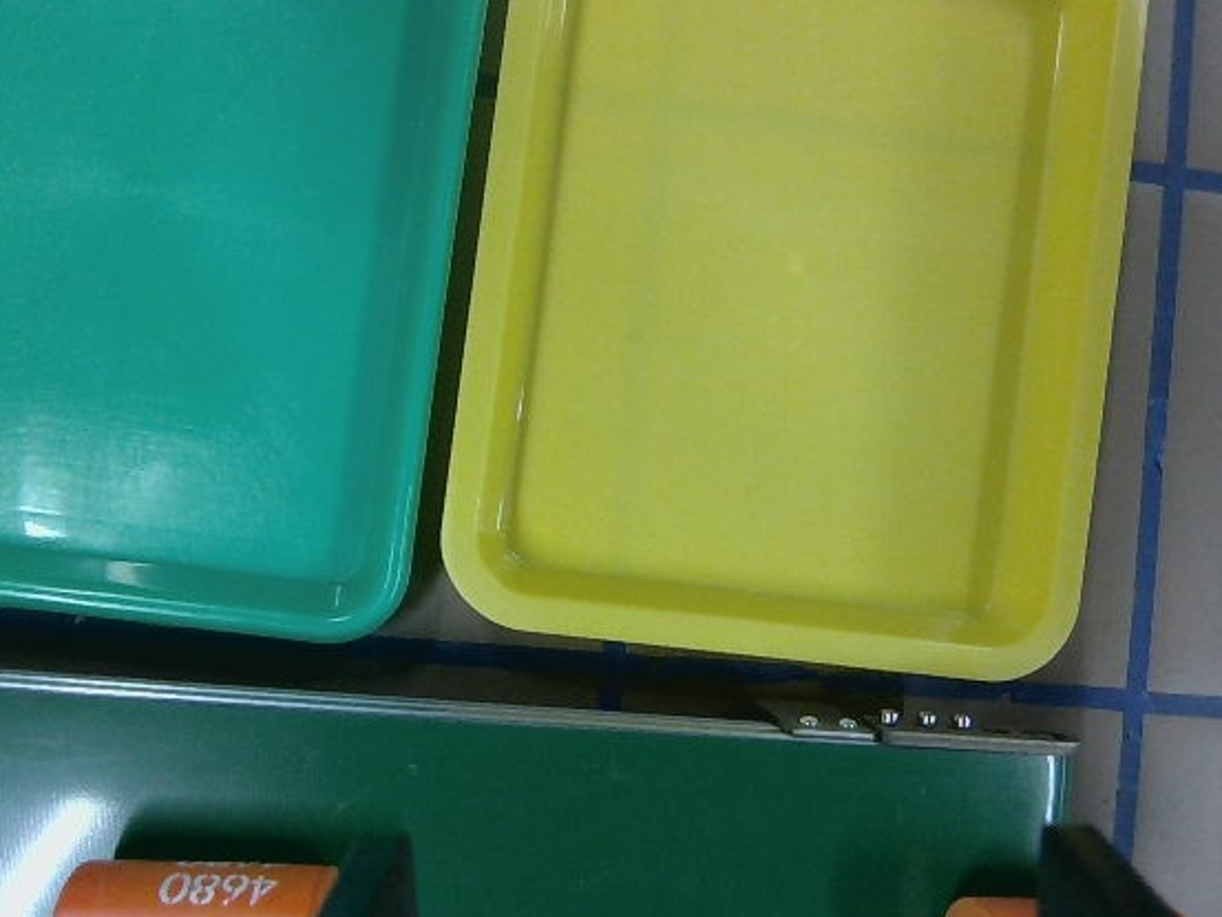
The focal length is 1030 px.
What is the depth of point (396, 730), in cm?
36.0
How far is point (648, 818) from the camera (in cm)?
36.9
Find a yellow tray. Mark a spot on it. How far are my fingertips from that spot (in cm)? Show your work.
Where the fingertips would meet: at (718, 851), depth ≈ 16.0 cm
Yellow tray: at (794, 299), depth ≈ 44.2 cm
Forward = object depth - fingertip depth = 44.2 - 16.0 = 28.2 cm
Right of the fingertips ≈ 5.3 cm
Down from the fingertips ≈ -13.6 cm
Total distance = √(forward² + right² + down²) = √(28.2² + 5.3² + (-13.6)²) = 31.8 cm
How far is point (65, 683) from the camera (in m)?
0.349
